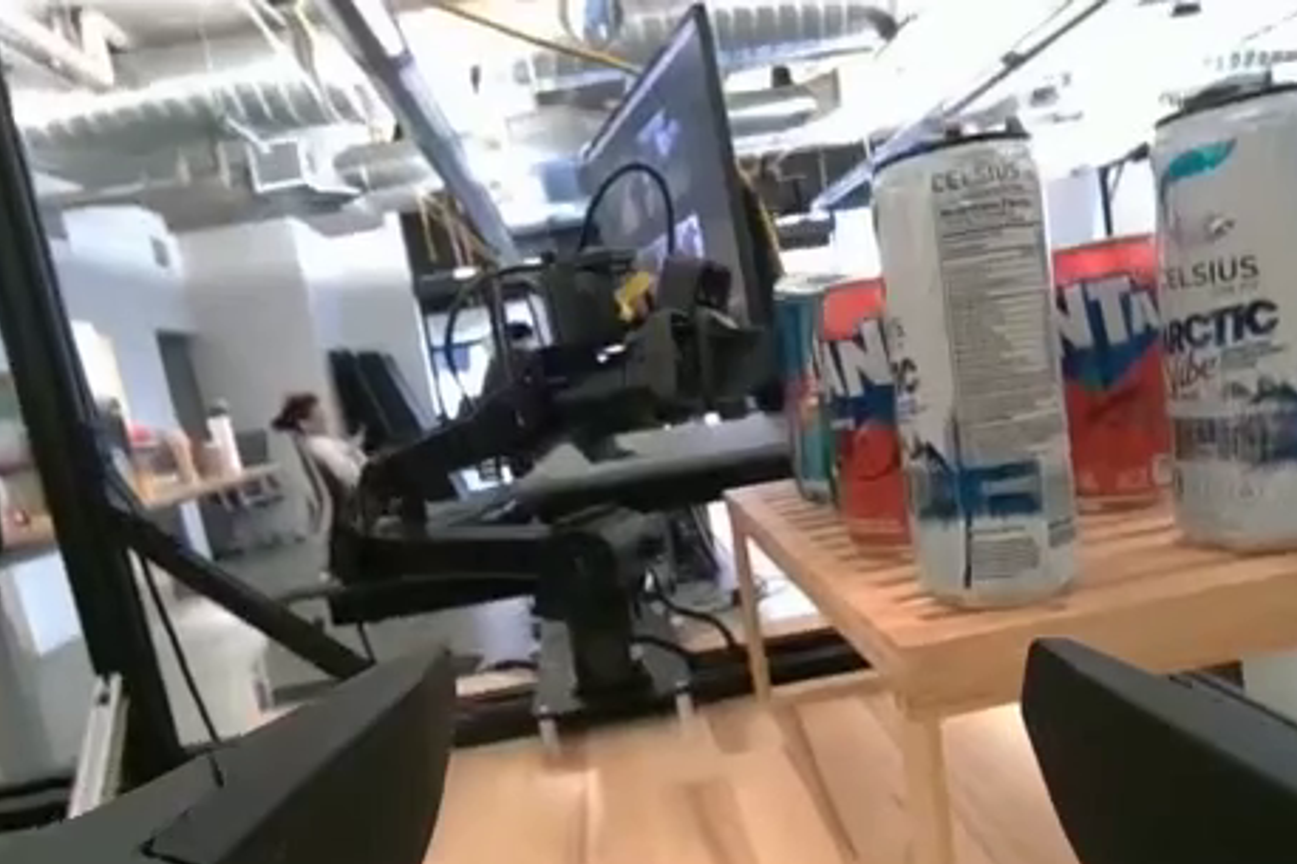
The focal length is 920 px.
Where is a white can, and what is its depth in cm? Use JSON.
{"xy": [958, 196], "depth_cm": 29.4}
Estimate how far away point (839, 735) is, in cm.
62.6
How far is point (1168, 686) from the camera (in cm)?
8.9
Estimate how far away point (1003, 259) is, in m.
0.296
